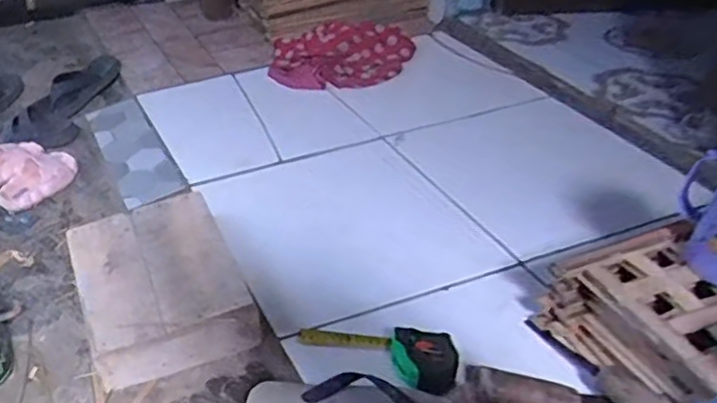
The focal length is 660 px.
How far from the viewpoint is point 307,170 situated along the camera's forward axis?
121.5 cm

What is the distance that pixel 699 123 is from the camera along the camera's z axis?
4.060 feet

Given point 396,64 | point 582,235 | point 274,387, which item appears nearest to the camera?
point 274,387

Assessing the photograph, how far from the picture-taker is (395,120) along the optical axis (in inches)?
54.27

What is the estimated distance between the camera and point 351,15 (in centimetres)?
163.1

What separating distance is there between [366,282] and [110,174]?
1.775ft

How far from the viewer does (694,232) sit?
0.881 meters

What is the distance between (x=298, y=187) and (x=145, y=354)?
0.433 metres

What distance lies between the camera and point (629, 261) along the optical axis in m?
0.891

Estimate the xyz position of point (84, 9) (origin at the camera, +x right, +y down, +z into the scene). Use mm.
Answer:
(-721, -513, 1645)

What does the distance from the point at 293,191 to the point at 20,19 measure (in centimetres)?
99.8

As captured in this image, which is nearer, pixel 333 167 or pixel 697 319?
pixel 697 319

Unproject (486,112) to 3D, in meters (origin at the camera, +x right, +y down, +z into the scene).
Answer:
(0.239, -0.177, 1.431)

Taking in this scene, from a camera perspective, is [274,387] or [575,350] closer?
[274,387]

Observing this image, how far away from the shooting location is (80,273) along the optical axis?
90.3 cm

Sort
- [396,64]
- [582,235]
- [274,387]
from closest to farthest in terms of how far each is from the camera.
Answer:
[274,387] < [582,235] < [396,64]

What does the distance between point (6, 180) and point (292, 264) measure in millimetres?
592

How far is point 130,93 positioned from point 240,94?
0.267 m

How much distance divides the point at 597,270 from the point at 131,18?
129.6cm

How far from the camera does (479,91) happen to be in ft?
4.794

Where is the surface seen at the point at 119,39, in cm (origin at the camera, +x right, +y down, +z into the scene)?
(-62.0, -42.4, 163.1)

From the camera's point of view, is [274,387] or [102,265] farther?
[102,265]

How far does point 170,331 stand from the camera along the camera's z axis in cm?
83.3
